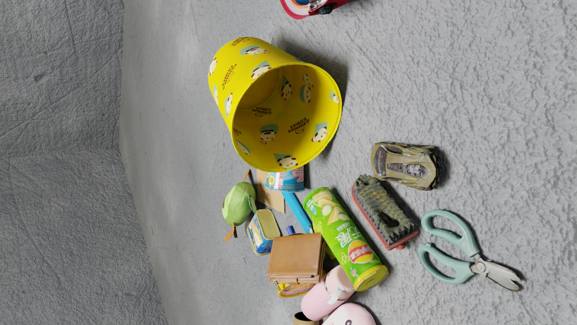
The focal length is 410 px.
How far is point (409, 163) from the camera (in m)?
0.663
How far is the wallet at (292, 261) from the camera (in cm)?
87.7
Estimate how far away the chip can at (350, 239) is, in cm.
82.2
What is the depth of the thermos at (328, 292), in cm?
87.5
